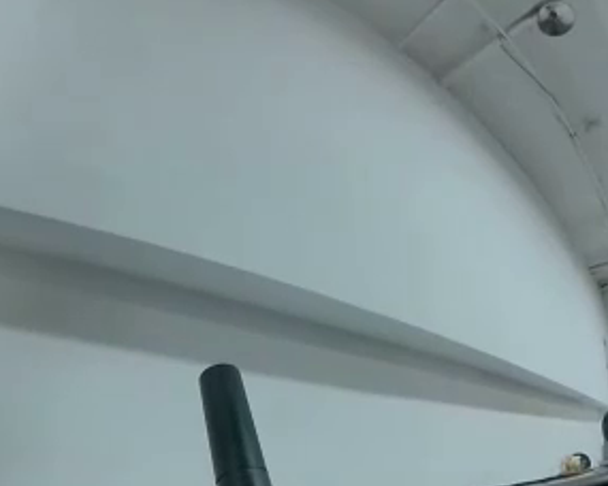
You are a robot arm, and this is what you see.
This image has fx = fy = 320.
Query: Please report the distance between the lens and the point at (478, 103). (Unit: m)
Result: Depth: 2.028 m.
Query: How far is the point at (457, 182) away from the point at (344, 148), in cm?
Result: 68.4 cm or so.
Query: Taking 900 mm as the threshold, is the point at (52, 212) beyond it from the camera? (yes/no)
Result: no
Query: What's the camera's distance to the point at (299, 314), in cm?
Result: I'd estimate 75.0 cm.
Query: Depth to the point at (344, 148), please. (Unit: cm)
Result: 93.1 cm.
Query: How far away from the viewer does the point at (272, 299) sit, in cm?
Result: Depth: 67.6 cm.
